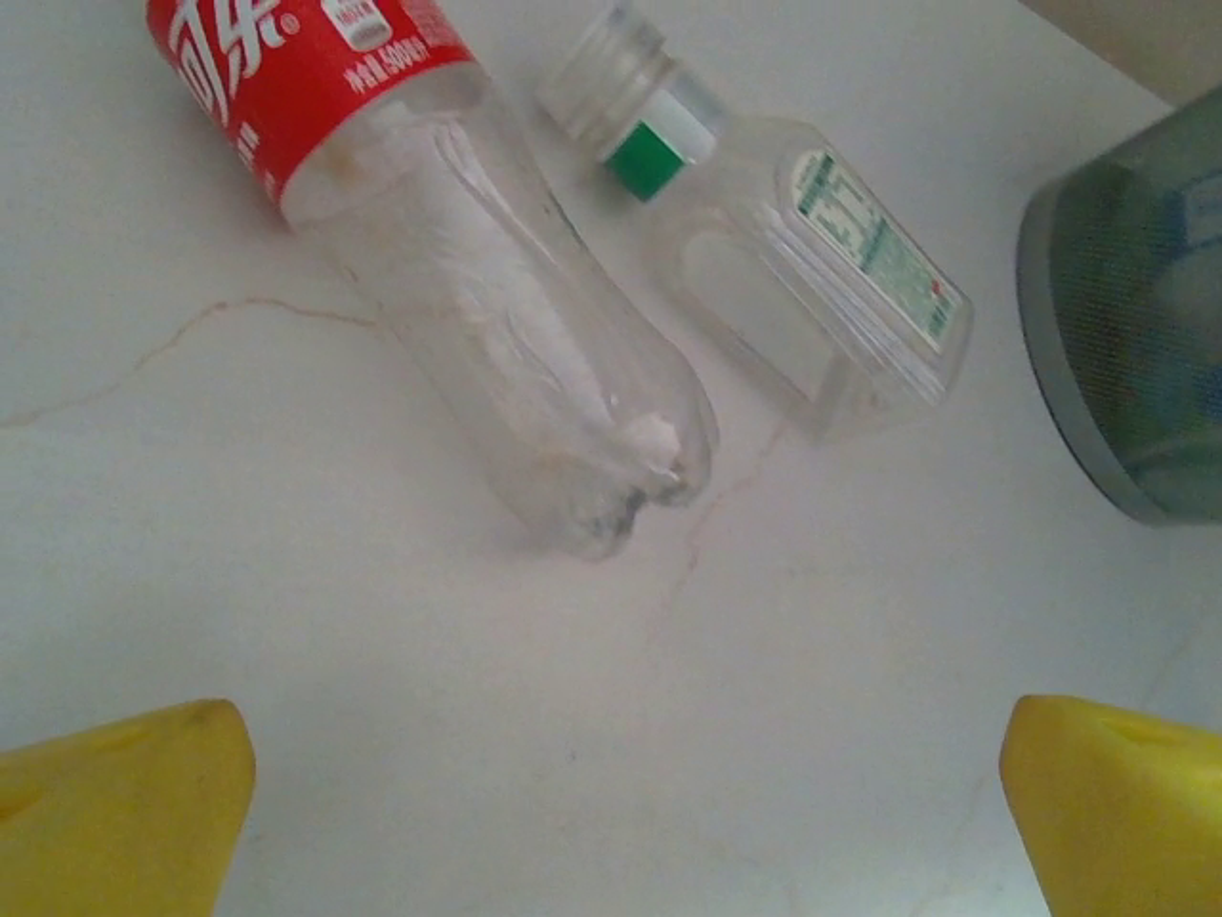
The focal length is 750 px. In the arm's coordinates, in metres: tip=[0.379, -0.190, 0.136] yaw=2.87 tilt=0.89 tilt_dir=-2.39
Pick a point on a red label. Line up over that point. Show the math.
Red label: pixel (329, 73)
Going straight down, the gripper lands at: (374, 703)
Offset right in the image ≈ -0.035 m
Offset up in the image ≈ 0.129 m
Image right, in the arm's axes = (cos(yaw), sin(yaw)) = (cos(2.87), sin(2.87)) = (-0.963, 0.268)
Image up, in the arm's axes = (-sin(yaw), cos(yaw)) = (-0.268, -0.963)
Move = offset right × image right + offset up × image up = -0.035 × (-0.963, 0.268) + 0.129 × (-0.268, -0.963) = (-0.001, -0.134) m
New position = tip + move = (0.379, -0.190) + (-0.001, -0.134) = (0.378, -0.324) m
Length of the move = √((-0.001)² + (-0.134)²) = 0.134 m
Lined up already (within 0.02 m)? 0.134 ≥ 0.02, so no
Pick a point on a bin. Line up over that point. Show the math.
Bin: pixel (1135, 325)
Going straight down, the gripper lands at: (374, 703)
Offset right in the image ≈ 0.316 m
Offset up in the image ≈ 0.156 m
Image right, in the arm's axes = (cos(yaw), sin(yaw)) = (cos(2.87), sin(2.87)) = (-0.963, 0.268)
Image up, in the arm's axes = (-sin(yaw), cos(yaw)) = (-0.268, -0.963)
Move = offset right × image right + offset up × image up = 0.316 × (-0.963, 0.268) + 0.156 × (-0.268, -0.963) = (-0.346, -0.066) m
New position = tip + move = (0.379, -0.190) + (-0.346, -0.066) = (0.033, -0.256) m
Length of the move = √((-0.346)² + (-0.066)²) = 0.352 m
Lined up already (within 0.02 m)? 0.352 ≥ 0.02, so no
